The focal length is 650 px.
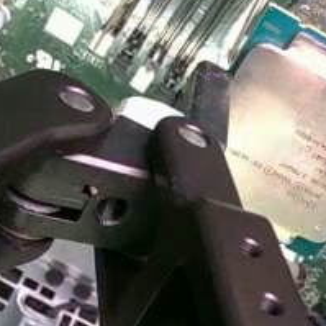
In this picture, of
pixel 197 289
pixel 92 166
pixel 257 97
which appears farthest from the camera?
pixel 257 97

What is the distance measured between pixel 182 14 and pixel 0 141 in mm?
181

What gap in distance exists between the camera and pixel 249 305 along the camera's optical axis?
78 millimetres

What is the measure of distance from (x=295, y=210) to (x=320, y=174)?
1.2 centimetres

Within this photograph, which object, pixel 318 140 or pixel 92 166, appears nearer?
pixel 92 166

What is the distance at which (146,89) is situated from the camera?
0.887 feet

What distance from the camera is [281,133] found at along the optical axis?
14.9 cm

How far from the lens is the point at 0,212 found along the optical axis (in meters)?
0.107

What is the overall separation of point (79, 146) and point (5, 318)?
191 millimetres

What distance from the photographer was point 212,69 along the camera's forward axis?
146 millimetres

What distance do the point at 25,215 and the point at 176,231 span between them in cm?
2.6

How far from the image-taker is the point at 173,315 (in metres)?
0.091

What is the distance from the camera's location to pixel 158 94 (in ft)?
0.914

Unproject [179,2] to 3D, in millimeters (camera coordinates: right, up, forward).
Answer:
(7, 64, 263)

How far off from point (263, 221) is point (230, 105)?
0.184 feet

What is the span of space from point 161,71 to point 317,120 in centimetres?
13.7

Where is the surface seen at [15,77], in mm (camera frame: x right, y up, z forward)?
(-24, 14, 111)

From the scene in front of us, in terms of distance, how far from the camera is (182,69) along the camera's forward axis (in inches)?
10.88

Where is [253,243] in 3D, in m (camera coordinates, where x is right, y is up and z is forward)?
(0.013, -0.011, 0.090)

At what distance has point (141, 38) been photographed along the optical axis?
271mm

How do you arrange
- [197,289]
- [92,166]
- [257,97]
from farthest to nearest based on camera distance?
[257,97] → [92,166] → [197,289]

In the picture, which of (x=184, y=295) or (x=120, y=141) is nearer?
(x=184, y=295)

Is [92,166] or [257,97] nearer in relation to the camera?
[92,166]
